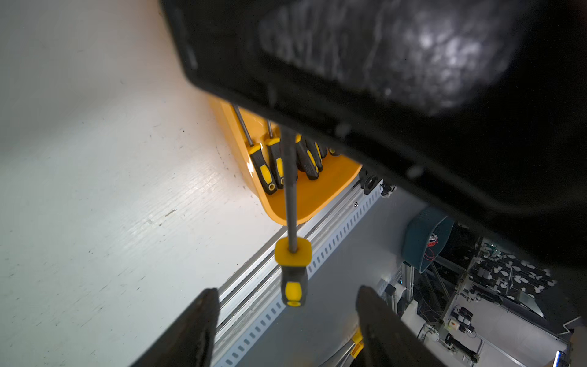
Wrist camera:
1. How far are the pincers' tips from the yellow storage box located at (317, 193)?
15.5 centimeters
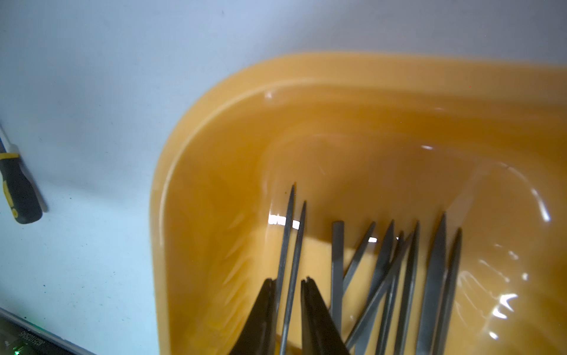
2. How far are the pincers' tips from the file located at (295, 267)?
2.9 centimeters
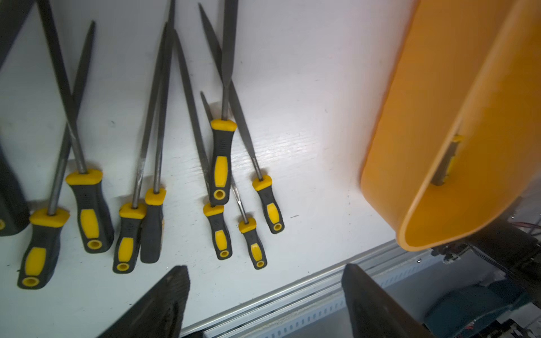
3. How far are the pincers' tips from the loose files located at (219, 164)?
7.1 centimeters
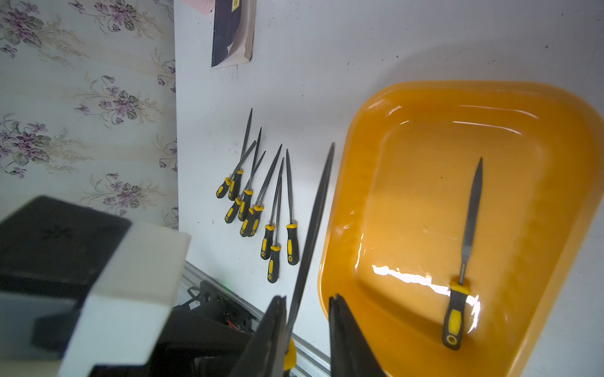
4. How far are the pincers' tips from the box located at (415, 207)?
18.8 centimeters
